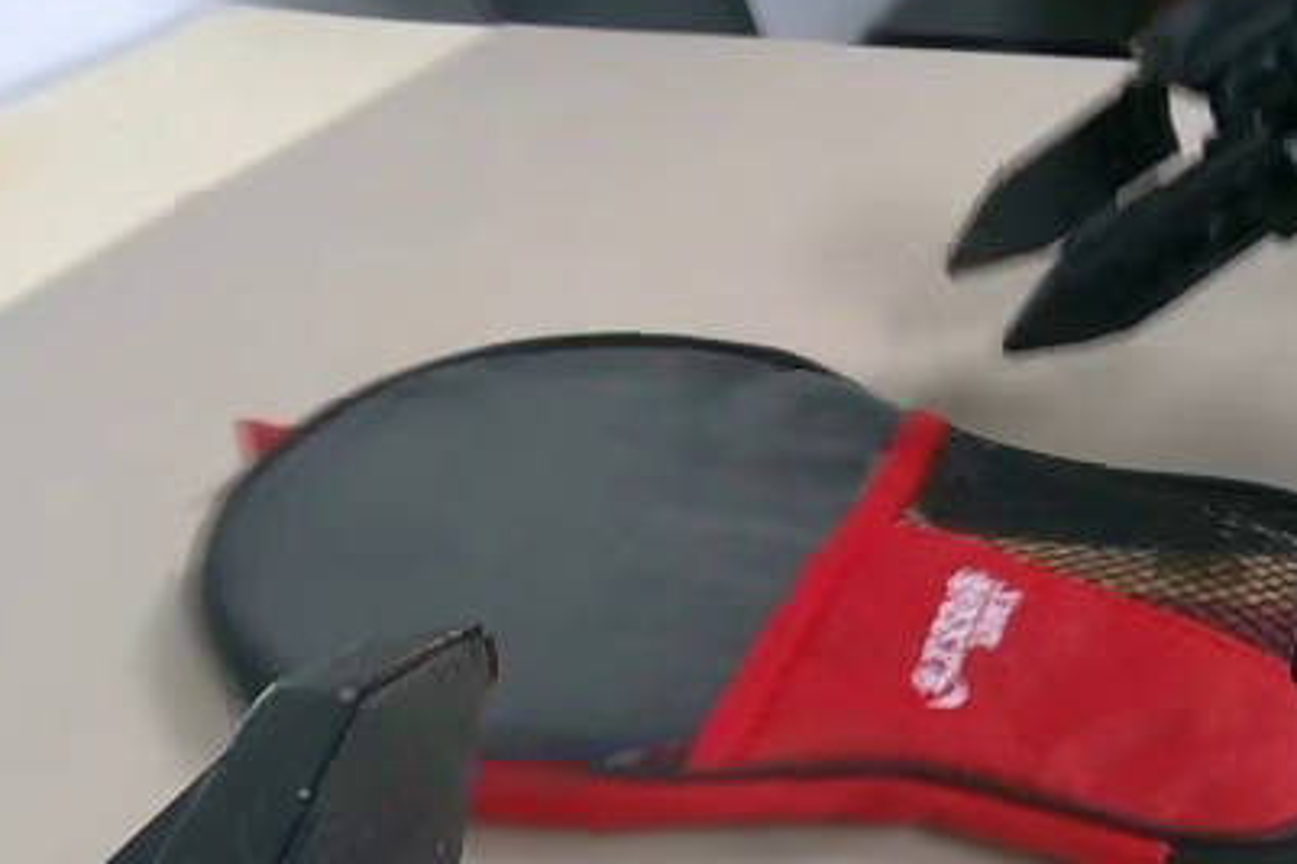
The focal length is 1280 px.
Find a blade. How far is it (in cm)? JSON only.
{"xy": [1072, 179], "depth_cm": 37.2}
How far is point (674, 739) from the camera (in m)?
0.252
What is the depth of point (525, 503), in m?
0.324
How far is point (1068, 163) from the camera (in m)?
0.372
